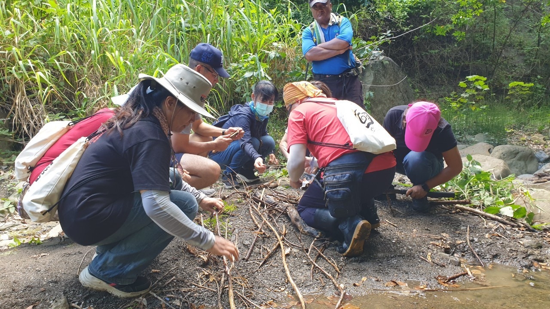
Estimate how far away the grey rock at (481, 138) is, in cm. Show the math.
Edges: (474, 139), (489, 137)
Physical size ≈ 26.4 cm
Size in pixels = √((489 - 474)² + (139 - 137)²) = 15 px
Focal length ≈ 400 px
Depth = focal length × physical size / size in pixels = 400 × 26.4 / 15 = 704.0 cm
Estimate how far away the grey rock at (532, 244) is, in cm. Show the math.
Edges: (523, 243), (542, 245)
Physical size ≈ 14.8 cm
Size in pixels = √((542 - 523)² + (245 - 243)²) = 19 px
Depth = focal length × physical size / size in pixels = 400 × 14.8 / 19 = 311.6 cm
